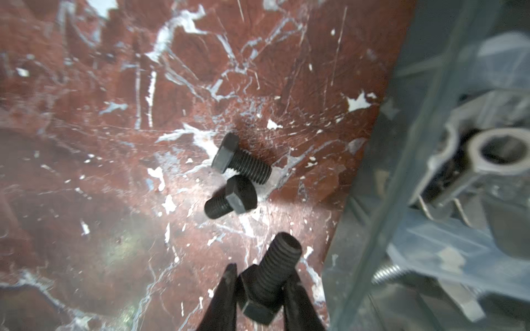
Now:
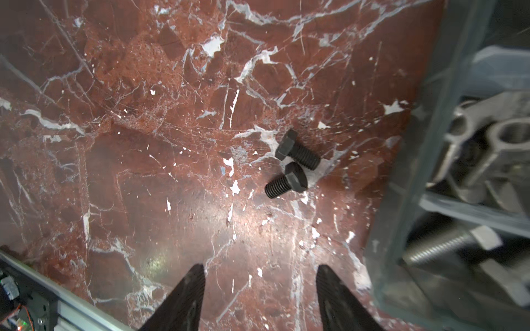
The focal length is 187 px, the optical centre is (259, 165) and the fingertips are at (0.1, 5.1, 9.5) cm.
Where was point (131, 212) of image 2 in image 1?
[36, 238]
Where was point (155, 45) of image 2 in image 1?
out of view
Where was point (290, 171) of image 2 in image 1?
[232, 191]
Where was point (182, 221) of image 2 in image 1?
[108, 246]
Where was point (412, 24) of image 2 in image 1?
out of view
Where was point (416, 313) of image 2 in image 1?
out of view
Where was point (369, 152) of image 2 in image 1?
[329, 158]
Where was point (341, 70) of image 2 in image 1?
[294, 48]
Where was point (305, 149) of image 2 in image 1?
[251, 159]
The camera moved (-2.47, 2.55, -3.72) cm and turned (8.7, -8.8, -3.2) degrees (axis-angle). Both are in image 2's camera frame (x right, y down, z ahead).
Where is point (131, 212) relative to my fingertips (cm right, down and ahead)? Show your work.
Match in image 1: (36, 238)
Lens distortion: small
Corrected for the turn = (36, 238) rotated by (-8.7, 8.8, 3.2) degrees = (81, 247)
Shift in x = 81 - 131 = -50 px
Pixels from centre = 81 - 259 = -178 px
Depth = (focal length * move right - pixels from centre * move ahead) / shift = (187 * (-2.47) - (-178) * (-3.72)) / (-50) = (-461.89 - 662.16) / (-50) = -1124.05 / (-50) = 22.5 cm
Right of the camera ~ -15.4 cm
Down from the camera ~ 5.2 cm
From the fingertips = (right, down, depth) - fingertips = (-15.4, 5.2, 22.5) - (0.1, 5.1, 9.5) = (-15.5, 0.1, 13.0) cm
Between the fingers? no
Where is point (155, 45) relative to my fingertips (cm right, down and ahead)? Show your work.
Match in image 1: out of view, so can't triangulate
Depth ~ 18.6 cm
Right of the camera ~ -10.3 cm
Down from the camera ~ -11.2 cm
From the fingertips = (right, down, depth) - fingertips = (-10.3, -11.2, 18.6) - (0.1, 5.1, 9.5) = (-10.4, -16.3, 9.1) cm
Between the fingers? no
